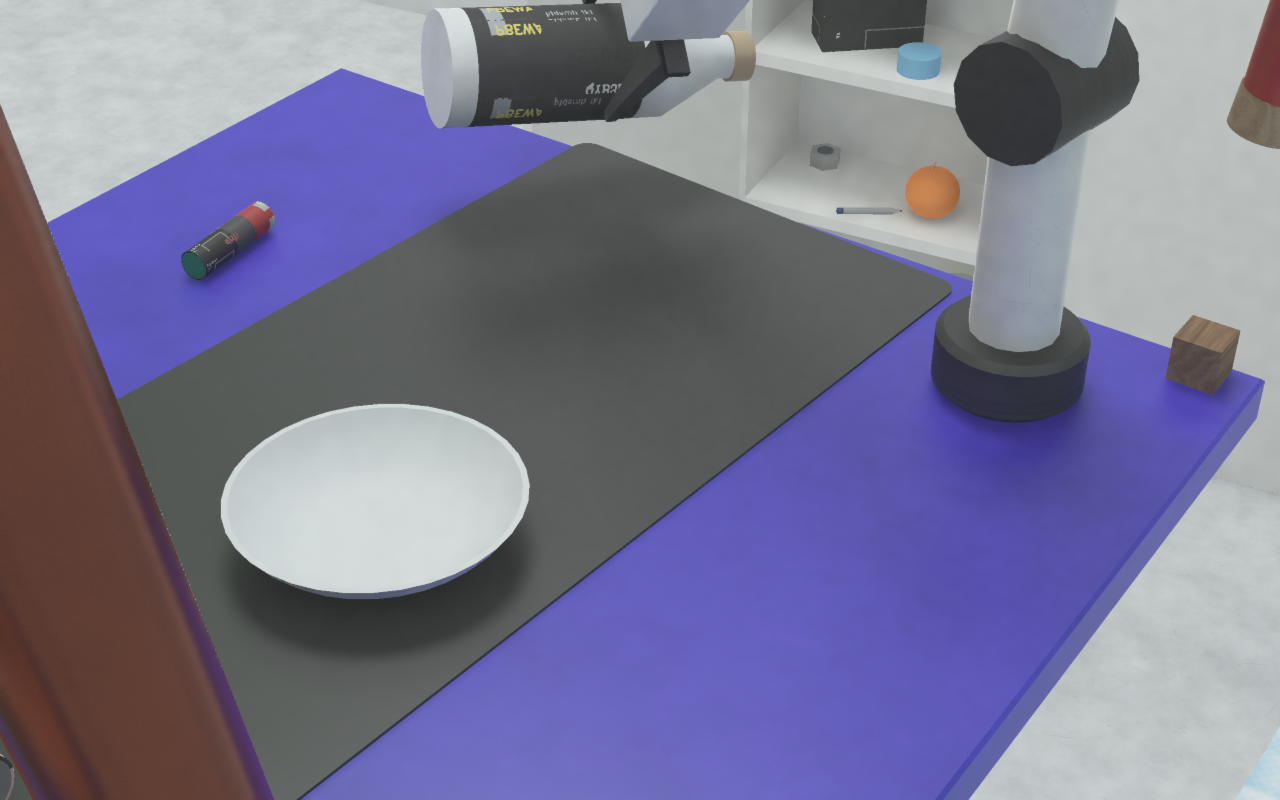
How far does the camera sit from the bottle seen at (554, 64)? In cm, please.
Approx. 109.7 cm.

How far does the camera sit from the bowl seen at (375, 500)? In cm, please.
Approx. 92.6 cm.

How far does the camera sit from the block seen at (1202, 354)? In cm, please.
Approx. 100.2 cm.

